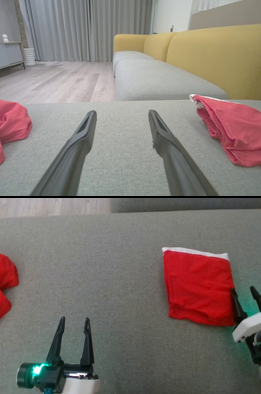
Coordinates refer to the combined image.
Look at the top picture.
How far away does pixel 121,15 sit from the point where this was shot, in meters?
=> around 3.250 meters
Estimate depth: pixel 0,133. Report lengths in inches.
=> around 8.9 inches
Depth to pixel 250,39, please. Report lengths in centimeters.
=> around 67.6 centimeters
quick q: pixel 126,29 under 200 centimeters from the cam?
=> no
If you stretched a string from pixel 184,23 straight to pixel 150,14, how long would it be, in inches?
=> around 72.0 inches
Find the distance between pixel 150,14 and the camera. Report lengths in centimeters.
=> around 332.8 centimeters
